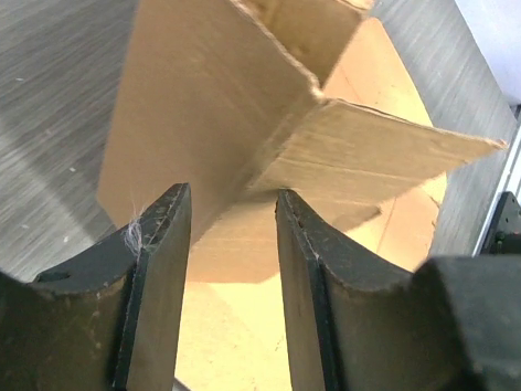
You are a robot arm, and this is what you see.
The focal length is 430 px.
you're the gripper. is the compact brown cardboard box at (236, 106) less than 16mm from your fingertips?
No
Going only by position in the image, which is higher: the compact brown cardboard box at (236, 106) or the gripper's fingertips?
The compact brown cardboard box at (236, 106)
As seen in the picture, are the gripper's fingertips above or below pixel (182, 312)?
Above
